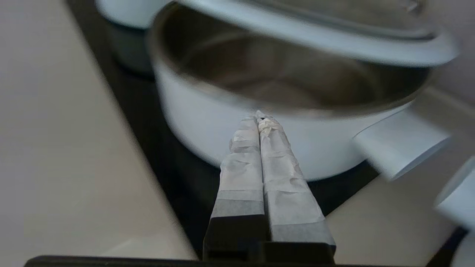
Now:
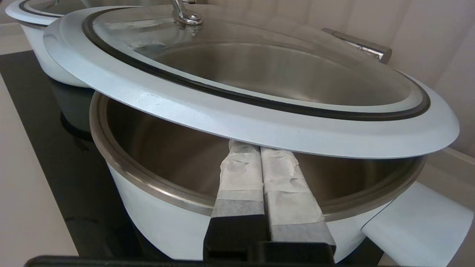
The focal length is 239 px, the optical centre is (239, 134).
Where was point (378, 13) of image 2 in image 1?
out of view
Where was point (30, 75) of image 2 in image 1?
[89, 13]
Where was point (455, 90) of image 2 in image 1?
out of view
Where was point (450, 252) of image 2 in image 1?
[416, 154]
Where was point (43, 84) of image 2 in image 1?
[99, 21]
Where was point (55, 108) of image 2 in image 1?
[111, 42]
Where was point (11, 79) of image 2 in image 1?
[74, 16]
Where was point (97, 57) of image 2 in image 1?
out of view
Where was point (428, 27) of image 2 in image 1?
out of view
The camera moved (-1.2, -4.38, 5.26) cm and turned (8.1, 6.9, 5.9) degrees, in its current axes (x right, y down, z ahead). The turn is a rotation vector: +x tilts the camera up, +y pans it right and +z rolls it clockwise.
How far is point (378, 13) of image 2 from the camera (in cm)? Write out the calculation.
Same point in image 1: out of view, so can't triangulate
Depth by eye ≈ 35.9 cm
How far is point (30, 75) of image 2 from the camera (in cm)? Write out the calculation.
Same point in image 1: (89, 13)
Lens distortion: small
With the camera's turn undone = (89, 13) rotated by (-8.1, -6.9, -5.9) degrees = (45, 62)
Shift in x = 45 - 30 = 15 px
Pixels from centre = 45 - 239 = -194 px
Depth = (focal length × move right - pixels from centre × move ahead) / shift = (239 × (-1.2) - (-194) × 5.26) / 15 = (-286.8 - (-1020.44)) / 15 = 733.64 / 15 = 48.9 cm
